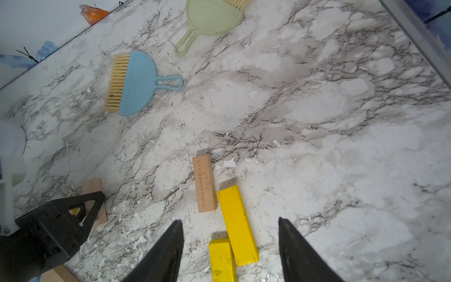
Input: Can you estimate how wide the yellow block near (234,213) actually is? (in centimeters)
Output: roughly 3.1 cm
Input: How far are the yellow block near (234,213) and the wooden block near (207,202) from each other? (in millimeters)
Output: roughly 40 mm
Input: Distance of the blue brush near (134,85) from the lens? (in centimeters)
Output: roughly 29.7 cm
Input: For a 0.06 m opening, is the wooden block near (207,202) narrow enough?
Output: yep
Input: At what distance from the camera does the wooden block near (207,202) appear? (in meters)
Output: roughly 0.226 m
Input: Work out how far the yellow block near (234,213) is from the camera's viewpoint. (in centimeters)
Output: roughly 21.4 cm
